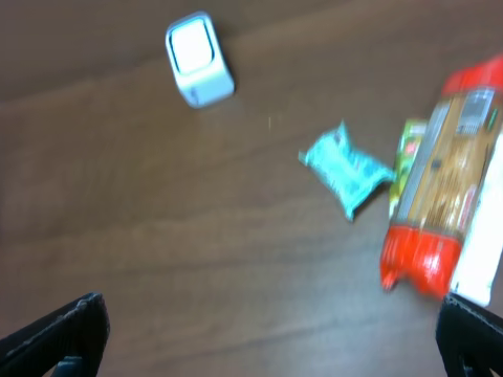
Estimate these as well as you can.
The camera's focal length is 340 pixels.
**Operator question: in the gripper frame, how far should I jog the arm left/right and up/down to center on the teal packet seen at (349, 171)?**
Right 10.2 cm, down 9.7 cm

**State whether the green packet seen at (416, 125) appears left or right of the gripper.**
Right

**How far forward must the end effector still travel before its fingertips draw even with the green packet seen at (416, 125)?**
About 35.9 cm

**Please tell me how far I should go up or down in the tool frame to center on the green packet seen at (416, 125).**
Down 3.7 cm

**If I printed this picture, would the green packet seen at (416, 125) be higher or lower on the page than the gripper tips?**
Higher

